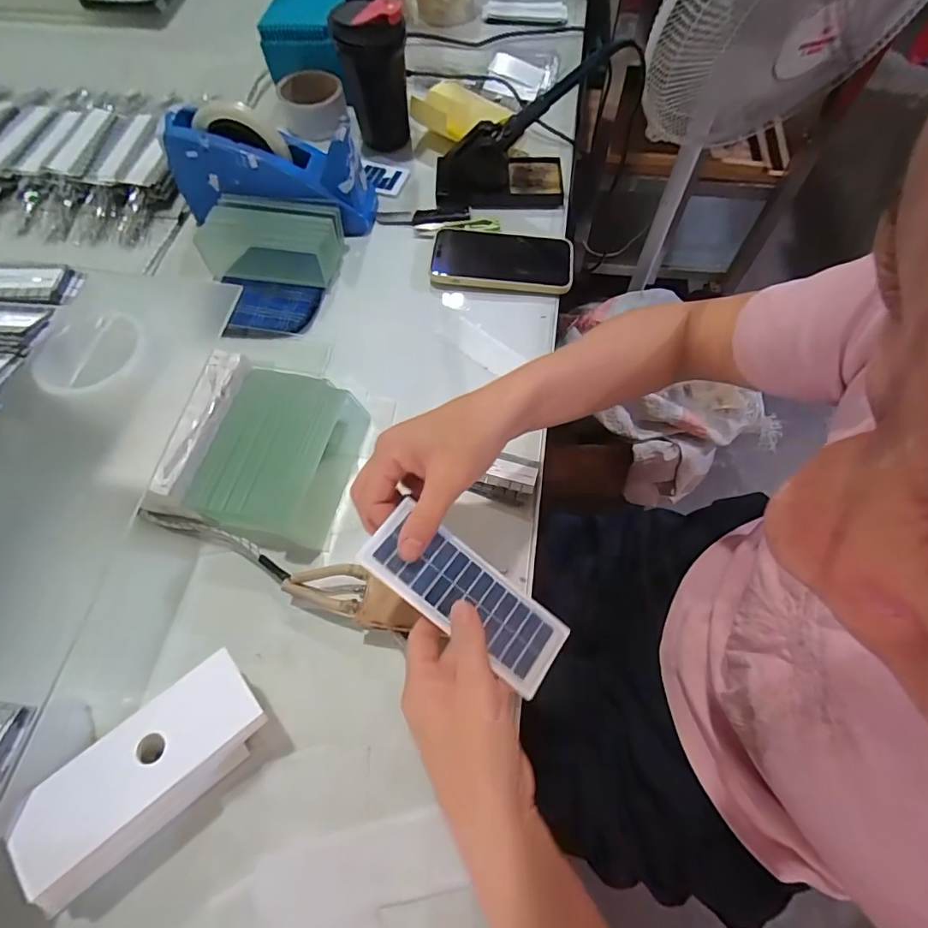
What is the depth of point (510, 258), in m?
0.560
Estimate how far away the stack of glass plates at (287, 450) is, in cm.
43.1
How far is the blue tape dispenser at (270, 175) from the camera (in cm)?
55.2
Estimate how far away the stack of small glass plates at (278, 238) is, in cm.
55.2
